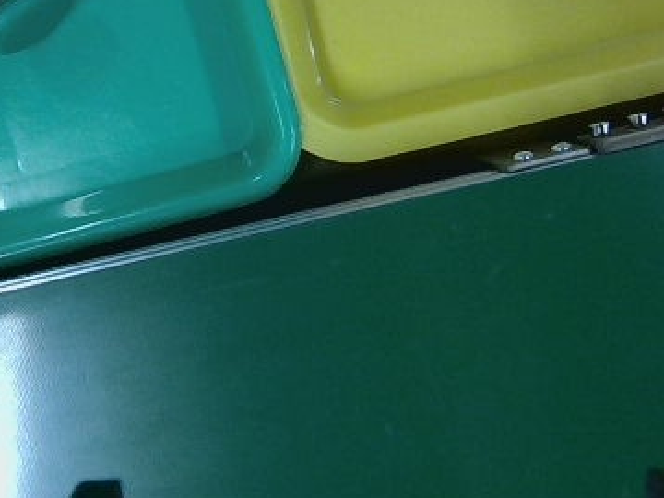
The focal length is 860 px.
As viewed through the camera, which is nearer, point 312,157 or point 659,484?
point 659,484

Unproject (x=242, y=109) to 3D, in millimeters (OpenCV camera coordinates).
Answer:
(-38, -60, 364)

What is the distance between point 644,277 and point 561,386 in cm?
5.2

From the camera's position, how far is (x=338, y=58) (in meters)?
0.371

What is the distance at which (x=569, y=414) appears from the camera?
0.336m

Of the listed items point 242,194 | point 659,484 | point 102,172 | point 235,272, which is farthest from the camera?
point 102,172

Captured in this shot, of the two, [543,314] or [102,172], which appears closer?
[543,314]

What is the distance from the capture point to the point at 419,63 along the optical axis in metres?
0.373

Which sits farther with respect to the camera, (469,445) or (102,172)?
(102,172)

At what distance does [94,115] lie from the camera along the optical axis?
0.369 metres

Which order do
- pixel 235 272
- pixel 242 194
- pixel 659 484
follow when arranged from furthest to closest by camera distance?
pixel 242 194, pixel 235 272, pixel 659 484

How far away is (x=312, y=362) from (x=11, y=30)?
0.582ft

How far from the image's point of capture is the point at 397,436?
33.6cm

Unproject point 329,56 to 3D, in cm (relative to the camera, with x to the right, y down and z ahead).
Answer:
(-0.1, -8.4, 37.0)

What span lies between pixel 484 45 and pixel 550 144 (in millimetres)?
59

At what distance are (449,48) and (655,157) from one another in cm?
10.2

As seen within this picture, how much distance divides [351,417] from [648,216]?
0.135 metres

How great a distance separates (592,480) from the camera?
0.340 metres

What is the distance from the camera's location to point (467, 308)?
328mm

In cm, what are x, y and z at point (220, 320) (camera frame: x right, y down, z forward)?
(-4.2, 2.7, 32.6)

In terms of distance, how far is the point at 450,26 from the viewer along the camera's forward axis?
371mm

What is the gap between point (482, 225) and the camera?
1.055 feet

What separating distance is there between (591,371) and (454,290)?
6.1cm
